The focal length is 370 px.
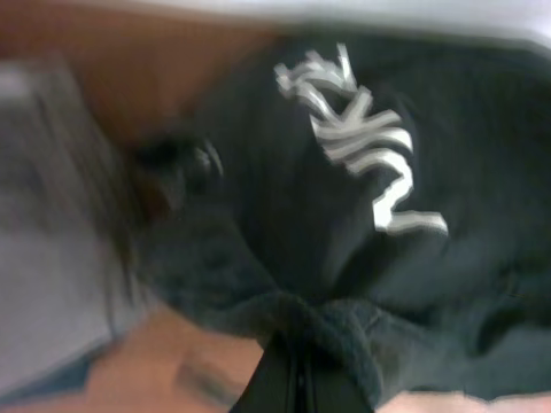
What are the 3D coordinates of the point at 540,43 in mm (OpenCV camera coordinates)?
(429, -266, 567)

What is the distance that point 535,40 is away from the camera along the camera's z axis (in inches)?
22.19

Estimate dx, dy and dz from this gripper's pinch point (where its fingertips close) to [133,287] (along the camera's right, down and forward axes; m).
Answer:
(-0.132, 0.038, 0.247)

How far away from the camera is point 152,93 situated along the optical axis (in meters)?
0.441

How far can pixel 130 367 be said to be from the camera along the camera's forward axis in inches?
15.42

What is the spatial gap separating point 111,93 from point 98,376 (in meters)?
0.301

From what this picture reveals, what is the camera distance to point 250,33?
0.477m

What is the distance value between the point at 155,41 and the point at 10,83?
16.2 cm

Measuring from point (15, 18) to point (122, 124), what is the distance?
0.157 m

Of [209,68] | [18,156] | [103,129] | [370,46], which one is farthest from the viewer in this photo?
[370,46]

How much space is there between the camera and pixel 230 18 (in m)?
0.474

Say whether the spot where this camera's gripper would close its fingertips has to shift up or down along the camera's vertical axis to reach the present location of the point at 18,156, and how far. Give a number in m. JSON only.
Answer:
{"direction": "up", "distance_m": 0.075}

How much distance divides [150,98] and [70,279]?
0.225 meters

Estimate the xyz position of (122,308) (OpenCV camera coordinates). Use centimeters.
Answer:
(-13.3, 8.9, 33.6)

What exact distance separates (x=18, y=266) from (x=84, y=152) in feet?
0.344

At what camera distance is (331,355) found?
0.072 m

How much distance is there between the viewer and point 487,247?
0.367m

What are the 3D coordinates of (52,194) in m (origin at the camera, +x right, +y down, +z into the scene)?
(-0.181, -0.010, 0.318)

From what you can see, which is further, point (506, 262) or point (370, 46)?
point (370, 46)

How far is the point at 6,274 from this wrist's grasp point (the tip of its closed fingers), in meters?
0.296

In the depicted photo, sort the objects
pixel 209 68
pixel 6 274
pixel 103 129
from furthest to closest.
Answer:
1. pixel 209 68
2. pixel 103 129
3. pixel 6 274

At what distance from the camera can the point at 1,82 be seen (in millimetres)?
350

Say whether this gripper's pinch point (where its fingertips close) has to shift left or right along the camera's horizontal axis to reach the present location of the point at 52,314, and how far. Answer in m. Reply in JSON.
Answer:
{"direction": "left", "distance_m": 0.184}

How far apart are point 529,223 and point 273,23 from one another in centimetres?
39.2

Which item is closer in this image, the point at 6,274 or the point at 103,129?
the point at 6,274

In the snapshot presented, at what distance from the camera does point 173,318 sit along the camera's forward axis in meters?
0.407
